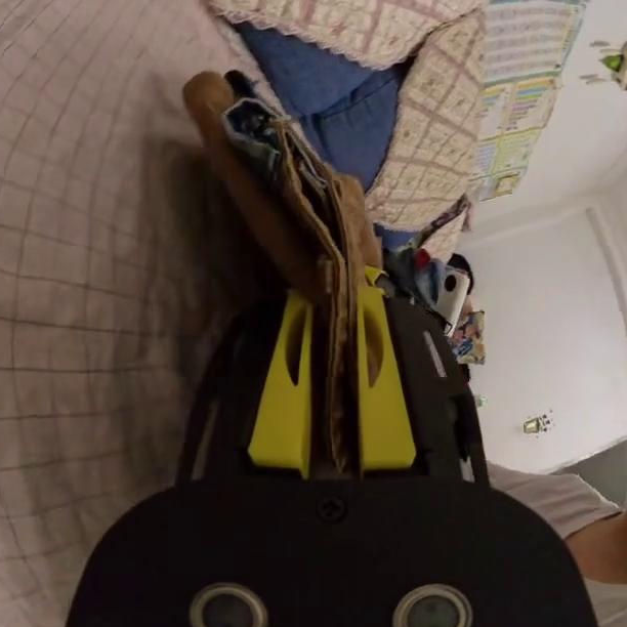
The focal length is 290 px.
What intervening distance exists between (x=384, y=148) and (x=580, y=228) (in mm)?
4081

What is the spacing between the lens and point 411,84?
0.86m

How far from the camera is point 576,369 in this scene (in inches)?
116.36

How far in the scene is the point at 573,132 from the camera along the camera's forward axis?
1.75 meters

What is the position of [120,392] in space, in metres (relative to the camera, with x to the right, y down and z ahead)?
(-0.151, 0.064, 0.194)

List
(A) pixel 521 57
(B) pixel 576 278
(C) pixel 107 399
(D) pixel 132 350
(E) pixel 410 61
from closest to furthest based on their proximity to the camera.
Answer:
(C) pixel 107 399 → (D) pixel 132 350 → (E) pixel 410 61 → (A) pixel 521 57 → (B) pixel 576 278

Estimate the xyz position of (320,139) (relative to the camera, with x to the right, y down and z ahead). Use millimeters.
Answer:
(19, -674, 998)

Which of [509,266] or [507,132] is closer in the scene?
[507,132]

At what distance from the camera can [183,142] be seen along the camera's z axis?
296 mm

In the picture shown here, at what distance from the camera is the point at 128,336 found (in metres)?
0.21

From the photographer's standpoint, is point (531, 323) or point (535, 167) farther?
point (531, 323)

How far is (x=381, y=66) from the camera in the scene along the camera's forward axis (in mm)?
728

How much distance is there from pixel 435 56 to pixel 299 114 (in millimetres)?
606

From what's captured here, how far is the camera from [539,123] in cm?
169.7

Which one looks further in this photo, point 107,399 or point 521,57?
point 521,57

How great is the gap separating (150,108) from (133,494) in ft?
1.26

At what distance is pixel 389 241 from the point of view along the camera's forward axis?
1.76 m

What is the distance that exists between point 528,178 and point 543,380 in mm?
2730

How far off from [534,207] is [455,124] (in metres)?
3.25

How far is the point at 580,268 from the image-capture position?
2.98 metres

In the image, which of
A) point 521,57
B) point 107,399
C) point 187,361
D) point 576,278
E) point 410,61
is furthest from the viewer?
point 576,278

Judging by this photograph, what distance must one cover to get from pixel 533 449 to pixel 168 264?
475.8 cm

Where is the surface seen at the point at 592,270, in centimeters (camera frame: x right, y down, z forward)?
(396.6, -51.0, 286.8)
